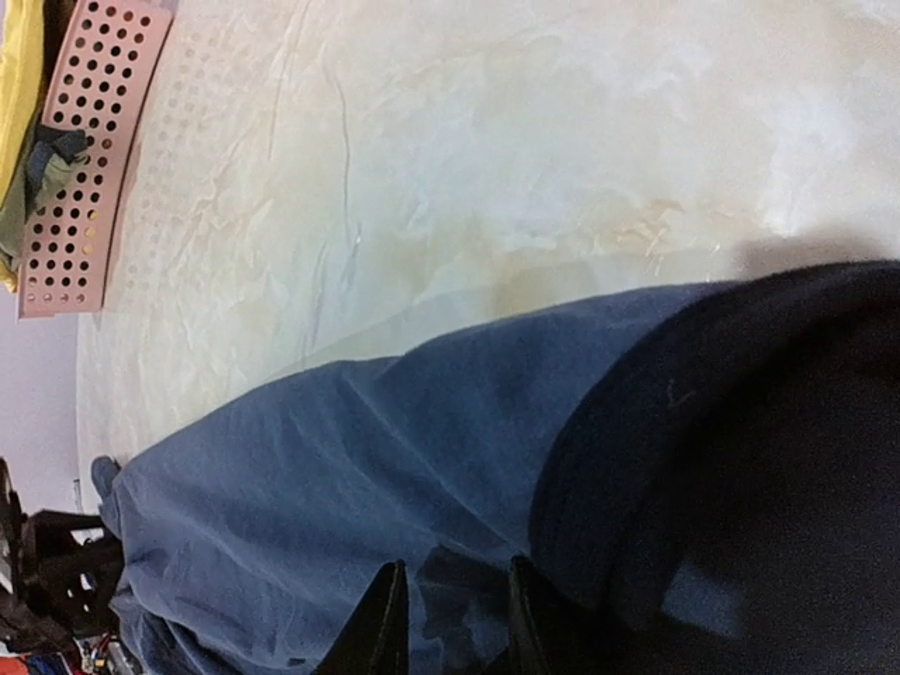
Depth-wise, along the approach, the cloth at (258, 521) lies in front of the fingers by 4.9 centimetres.
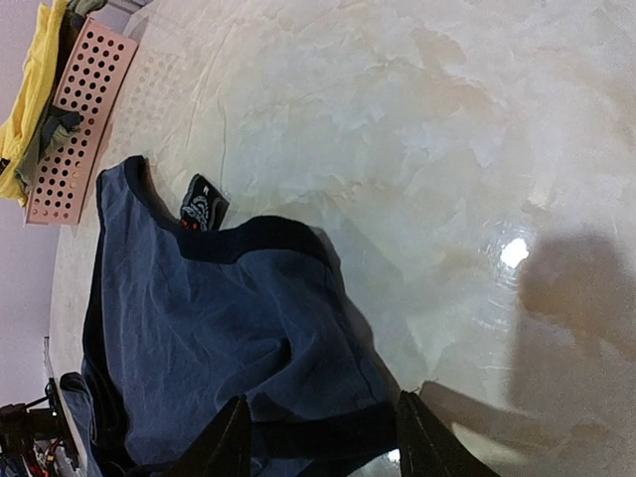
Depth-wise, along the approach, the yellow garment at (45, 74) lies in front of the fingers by 26.6 centimetres.
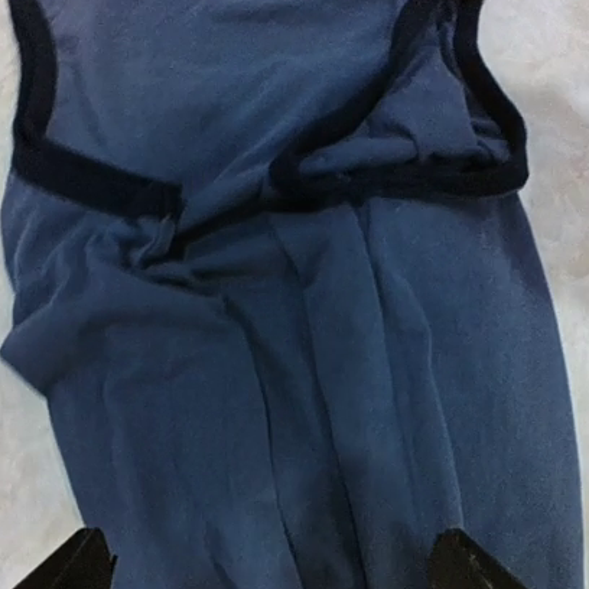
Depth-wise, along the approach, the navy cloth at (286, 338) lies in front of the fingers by 13.4 centimetres.
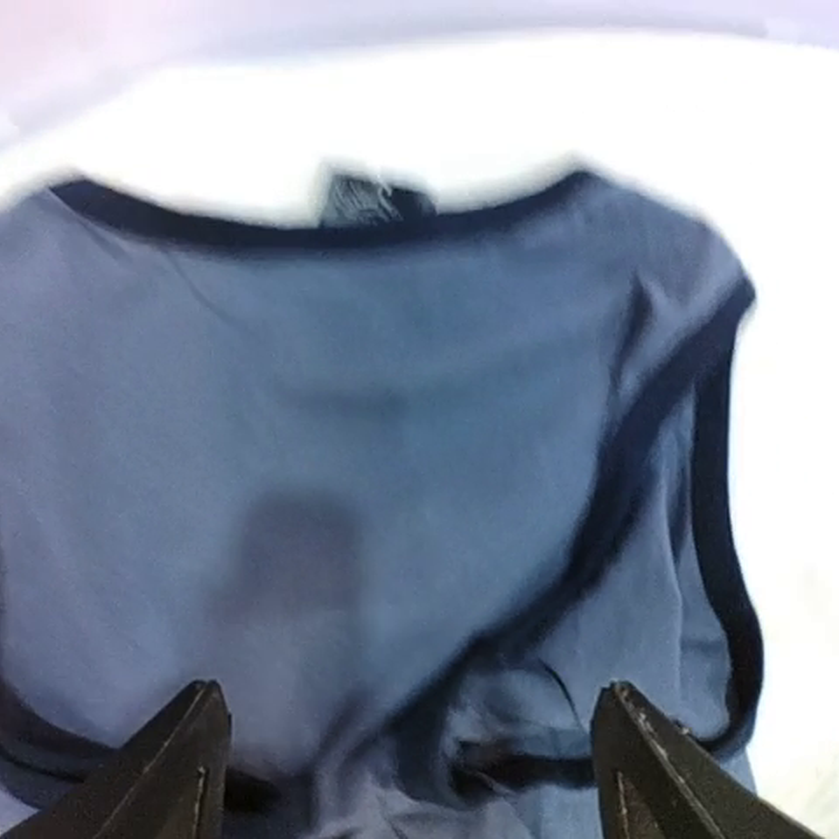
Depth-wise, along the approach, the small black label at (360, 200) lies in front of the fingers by 16.0 centimetres.
